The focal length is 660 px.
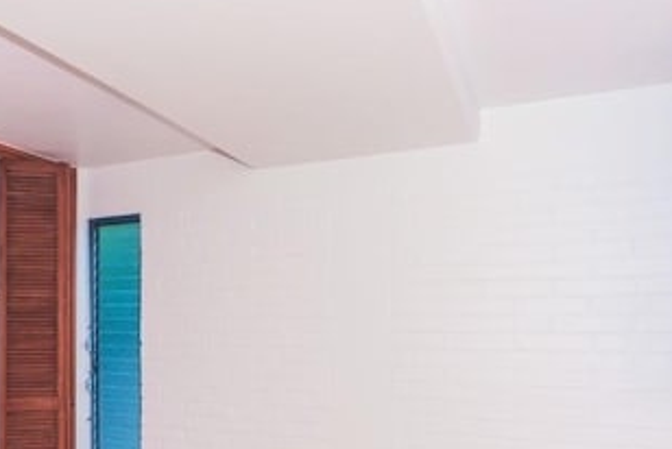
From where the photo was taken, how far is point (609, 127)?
3.45 meters

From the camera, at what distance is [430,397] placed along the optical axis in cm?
350

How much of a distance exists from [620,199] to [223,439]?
2411mm

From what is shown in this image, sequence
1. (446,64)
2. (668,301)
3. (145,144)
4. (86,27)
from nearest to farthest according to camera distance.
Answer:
(86,27), (446,64), (668,301), (145,144)

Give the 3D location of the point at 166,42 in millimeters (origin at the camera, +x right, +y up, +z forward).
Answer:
(-566, 593, 2200)

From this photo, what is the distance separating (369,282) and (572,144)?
3.75ft

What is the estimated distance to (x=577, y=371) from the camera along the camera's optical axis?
10.9 feet

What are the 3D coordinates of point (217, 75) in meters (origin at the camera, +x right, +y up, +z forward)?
(-0.46, 0.55, 2.51)

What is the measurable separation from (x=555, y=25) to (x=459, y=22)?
354mm

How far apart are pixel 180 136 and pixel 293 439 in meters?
1.86

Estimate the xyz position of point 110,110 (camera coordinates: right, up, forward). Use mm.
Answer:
(-1142, 575, 3267)

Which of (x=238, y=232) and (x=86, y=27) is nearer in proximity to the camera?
(x=86, y=27)

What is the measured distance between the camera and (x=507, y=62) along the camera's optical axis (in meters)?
3.05

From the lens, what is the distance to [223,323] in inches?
155

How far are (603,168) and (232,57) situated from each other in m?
1.91

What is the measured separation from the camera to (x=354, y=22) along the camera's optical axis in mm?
2189

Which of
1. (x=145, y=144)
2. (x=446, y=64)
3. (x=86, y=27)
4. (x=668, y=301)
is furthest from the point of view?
(x=145, y=144)

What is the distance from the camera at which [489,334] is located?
347 cm

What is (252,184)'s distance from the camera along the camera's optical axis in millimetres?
4001

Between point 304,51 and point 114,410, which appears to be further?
point 114,410

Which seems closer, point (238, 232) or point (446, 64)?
point (446, 64)

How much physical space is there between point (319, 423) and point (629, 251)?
1.72 meters

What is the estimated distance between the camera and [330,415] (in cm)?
365
